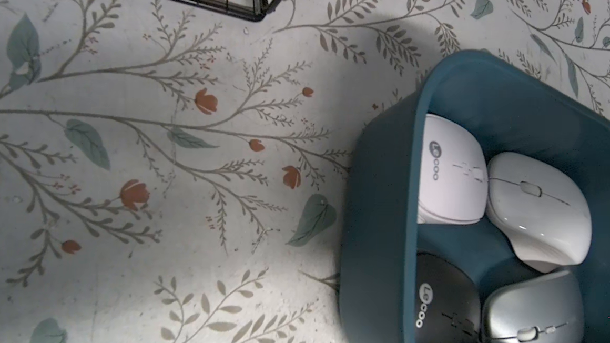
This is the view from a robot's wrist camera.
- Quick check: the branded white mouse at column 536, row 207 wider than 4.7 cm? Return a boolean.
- True
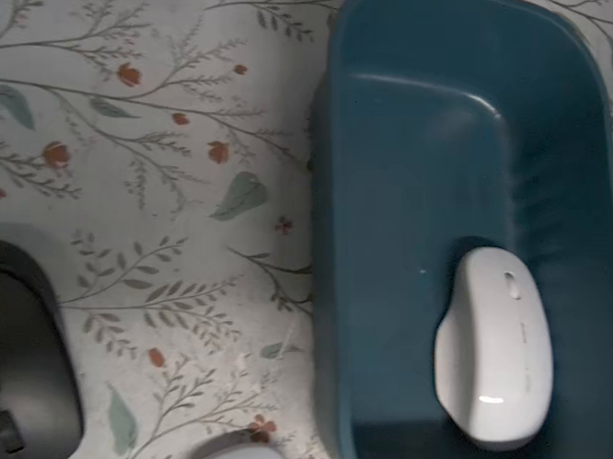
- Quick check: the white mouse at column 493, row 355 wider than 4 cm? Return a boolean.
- True
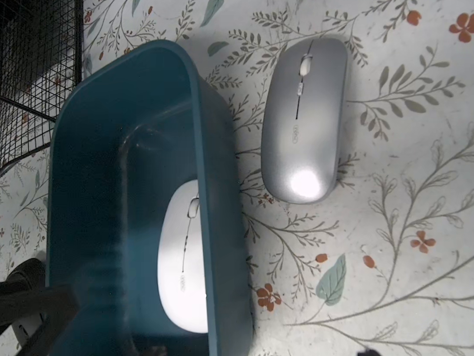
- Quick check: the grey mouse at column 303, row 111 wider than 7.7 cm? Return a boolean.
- False
